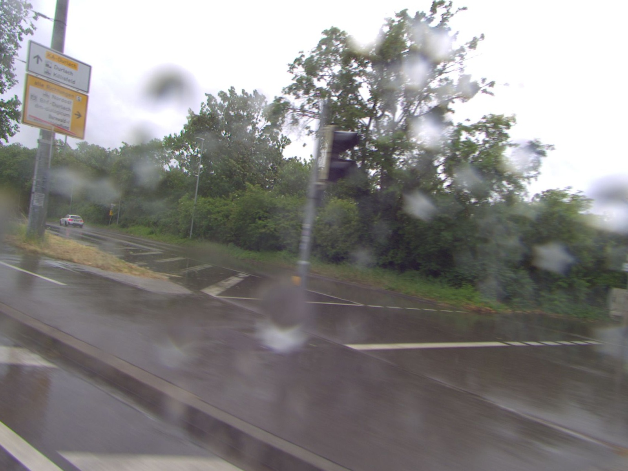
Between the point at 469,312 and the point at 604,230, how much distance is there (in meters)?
7.37

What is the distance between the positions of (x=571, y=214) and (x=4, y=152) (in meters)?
20.4

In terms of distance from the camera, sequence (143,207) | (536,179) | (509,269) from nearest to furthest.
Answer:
(509,269) → (536,179) → (143,207)

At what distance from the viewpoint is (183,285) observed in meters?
10.3

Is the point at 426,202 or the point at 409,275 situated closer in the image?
the point at 426,202

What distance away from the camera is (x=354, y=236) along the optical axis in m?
19.4

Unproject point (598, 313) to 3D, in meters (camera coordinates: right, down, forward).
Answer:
(11.26, 2.98, 15.36)

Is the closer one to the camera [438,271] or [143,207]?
[438,271]

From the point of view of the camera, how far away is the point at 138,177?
48944 mm

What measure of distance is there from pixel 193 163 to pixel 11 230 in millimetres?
35605

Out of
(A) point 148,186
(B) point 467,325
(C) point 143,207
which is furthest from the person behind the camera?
(A) point 148,186

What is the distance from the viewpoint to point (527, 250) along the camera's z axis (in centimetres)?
1568

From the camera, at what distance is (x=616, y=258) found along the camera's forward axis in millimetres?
16149

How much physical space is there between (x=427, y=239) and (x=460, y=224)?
1.73 metres

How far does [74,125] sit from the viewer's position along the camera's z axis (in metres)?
14.0

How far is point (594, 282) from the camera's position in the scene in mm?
16689

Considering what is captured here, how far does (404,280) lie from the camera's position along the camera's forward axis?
1572 centimetres

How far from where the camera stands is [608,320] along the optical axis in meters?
15.1

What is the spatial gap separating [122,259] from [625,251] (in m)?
20.7

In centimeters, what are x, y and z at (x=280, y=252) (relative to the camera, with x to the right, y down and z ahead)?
(-200, 99, 2291)

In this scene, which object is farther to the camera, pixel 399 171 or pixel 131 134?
pixel 399 171

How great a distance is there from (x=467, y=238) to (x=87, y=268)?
1335 centimetres

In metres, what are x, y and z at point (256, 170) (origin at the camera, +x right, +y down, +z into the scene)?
(-6.73, -7.32, 45.29)
